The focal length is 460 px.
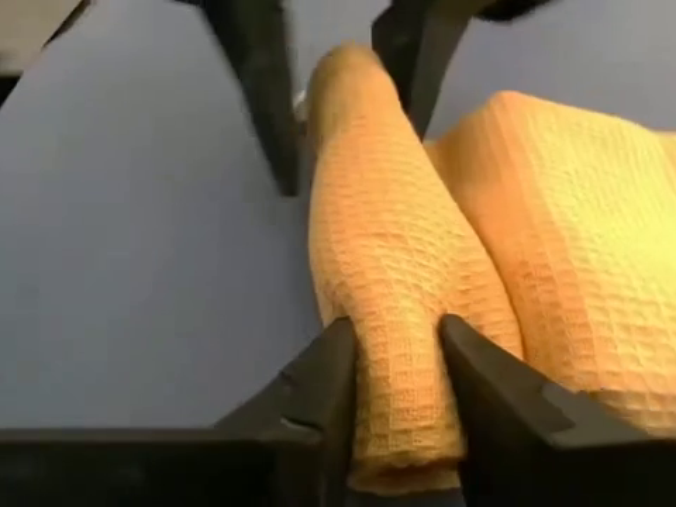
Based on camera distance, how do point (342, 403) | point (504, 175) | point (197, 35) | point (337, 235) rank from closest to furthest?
point (342, 403)
point (337, 235)
point (504, 175)
point (197, 35)

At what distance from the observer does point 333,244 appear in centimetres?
11.5

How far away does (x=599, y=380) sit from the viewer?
0.356 ft

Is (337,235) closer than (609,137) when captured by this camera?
Yes

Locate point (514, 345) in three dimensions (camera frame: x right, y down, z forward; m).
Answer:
(0.046, 0.024, 0.117)

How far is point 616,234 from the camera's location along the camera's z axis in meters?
0.140

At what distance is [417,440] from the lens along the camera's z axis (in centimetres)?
8.8

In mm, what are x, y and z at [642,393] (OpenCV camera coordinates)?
(75, 34, 108)

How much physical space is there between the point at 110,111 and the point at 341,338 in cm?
12.0

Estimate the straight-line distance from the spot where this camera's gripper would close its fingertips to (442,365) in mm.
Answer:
15

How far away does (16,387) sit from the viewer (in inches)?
3.84

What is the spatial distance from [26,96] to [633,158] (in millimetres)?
222

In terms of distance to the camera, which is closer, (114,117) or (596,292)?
(596,292)

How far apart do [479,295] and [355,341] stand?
0.148ft

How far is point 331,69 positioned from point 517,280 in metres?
0.093

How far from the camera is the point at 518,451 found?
6.3 cm

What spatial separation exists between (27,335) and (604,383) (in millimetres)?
136

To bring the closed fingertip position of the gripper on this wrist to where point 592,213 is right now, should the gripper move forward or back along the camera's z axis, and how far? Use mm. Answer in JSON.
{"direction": "forward", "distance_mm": 35}

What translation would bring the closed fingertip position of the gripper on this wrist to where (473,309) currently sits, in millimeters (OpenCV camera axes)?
(20, -5, 8)

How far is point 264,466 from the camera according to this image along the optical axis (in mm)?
35

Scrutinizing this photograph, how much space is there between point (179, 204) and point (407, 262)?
2.65 inches

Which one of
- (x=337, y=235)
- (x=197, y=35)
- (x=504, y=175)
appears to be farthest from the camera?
(x=197, y=35)

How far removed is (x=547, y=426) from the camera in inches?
2.32

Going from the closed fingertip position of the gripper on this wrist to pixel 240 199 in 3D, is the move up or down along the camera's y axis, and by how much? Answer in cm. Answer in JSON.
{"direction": "up", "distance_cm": 3.5}

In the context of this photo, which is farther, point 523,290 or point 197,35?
point 197,35

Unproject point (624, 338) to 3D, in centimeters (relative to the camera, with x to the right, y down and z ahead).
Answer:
(7.4, 2.2, 11.5)

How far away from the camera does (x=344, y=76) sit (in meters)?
0.152
